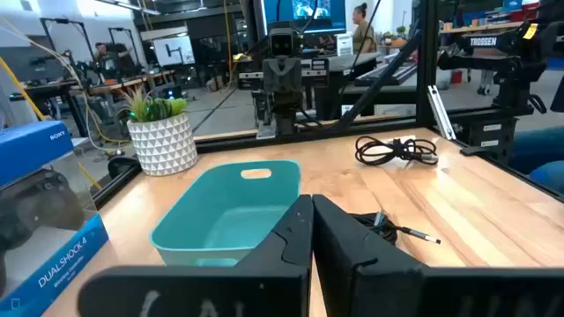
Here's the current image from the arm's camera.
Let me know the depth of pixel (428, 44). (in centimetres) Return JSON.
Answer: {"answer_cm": 70.0}
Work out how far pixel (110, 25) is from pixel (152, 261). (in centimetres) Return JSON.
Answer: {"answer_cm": 607.0}
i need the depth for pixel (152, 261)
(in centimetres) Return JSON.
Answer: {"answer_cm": 38.0}
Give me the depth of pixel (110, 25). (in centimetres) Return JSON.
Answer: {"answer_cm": 503.6}
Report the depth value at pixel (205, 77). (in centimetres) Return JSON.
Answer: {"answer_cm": 588.6}
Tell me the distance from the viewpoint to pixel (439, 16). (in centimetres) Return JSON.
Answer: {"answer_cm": 68.3}
